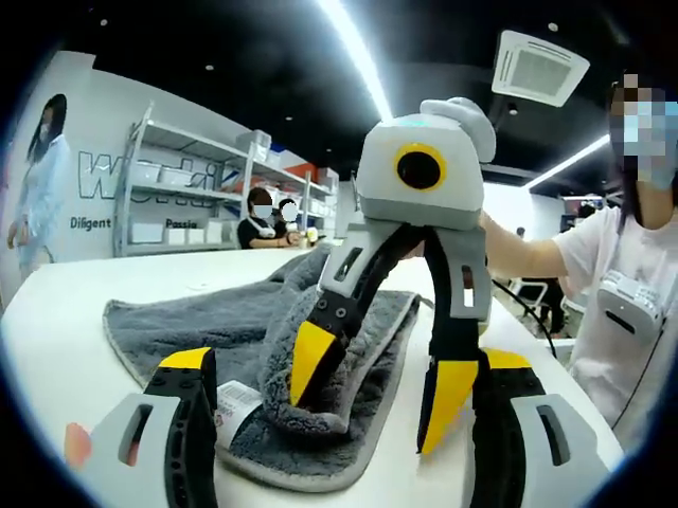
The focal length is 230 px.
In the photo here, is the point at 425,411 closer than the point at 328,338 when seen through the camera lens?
Yes

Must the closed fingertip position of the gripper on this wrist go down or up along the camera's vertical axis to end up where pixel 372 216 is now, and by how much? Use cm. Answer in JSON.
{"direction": "up", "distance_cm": 7.5}

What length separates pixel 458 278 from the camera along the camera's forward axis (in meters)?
0.107

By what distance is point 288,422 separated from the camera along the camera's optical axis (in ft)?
0.279

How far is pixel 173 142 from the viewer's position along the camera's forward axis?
1.648m

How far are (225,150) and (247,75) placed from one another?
96.6 cm

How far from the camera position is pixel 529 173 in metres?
3.536

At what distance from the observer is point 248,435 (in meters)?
0.085

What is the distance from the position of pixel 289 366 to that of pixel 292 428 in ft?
0.113

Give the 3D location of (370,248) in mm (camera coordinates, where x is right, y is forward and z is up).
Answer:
(16, 135, 4)

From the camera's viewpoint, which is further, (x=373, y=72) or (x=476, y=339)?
(x=373, y=72)

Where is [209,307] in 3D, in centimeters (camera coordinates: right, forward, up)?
(-19.1, 27.5, -7.5)

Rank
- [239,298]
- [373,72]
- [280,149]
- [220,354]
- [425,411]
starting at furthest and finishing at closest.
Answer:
[280,149] → [373,72] → [239,298] → [220,354] → [425,411]

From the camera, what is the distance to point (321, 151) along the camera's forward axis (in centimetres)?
443.9

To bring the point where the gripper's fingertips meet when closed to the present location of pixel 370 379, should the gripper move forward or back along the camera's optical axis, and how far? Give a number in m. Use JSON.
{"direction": "forward", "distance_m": 0.033}

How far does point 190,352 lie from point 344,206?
5826 millimetres

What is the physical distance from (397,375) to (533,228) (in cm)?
654.1

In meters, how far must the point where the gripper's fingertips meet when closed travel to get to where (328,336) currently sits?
0.017

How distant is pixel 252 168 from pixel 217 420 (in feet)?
10.887

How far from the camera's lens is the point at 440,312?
10.4 centimetres

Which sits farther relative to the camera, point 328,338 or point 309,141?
point 309,141

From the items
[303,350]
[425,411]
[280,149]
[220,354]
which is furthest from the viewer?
[280,149]

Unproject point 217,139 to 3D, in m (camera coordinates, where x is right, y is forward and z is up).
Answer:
(-1.752, 2.494, 1.616)

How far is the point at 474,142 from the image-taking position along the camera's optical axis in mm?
96

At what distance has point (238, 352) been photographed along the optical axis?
6.95 inches

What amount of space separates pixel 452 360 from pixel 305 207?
3807 millimetres

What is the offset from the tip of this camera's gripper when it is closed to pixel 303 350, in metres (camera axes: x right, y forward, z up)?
(-0.018, -0.016, 0.000)
